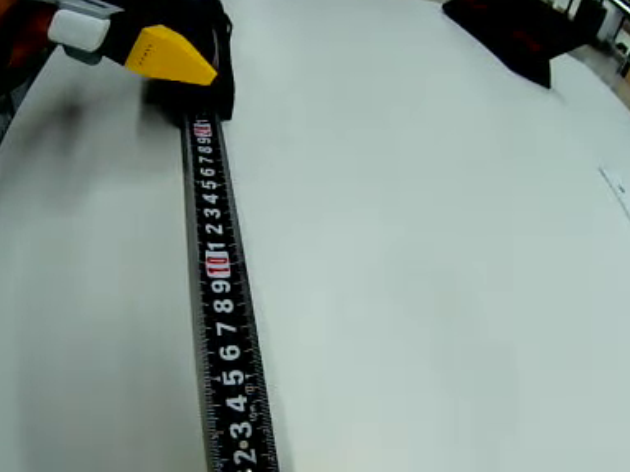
Input: Guess how far the point at 13,305 is from the lens.
(A) 13.1 centimetres (B) 6.8 centimetres
Output: (A)
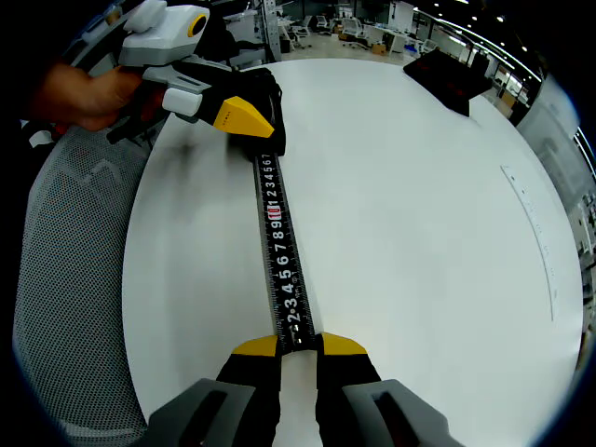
Input: Guess how far the point at 330,170 is from the lens.
(A) 18.1 centimetres (B) 11.5 centimetres
Output: (A)
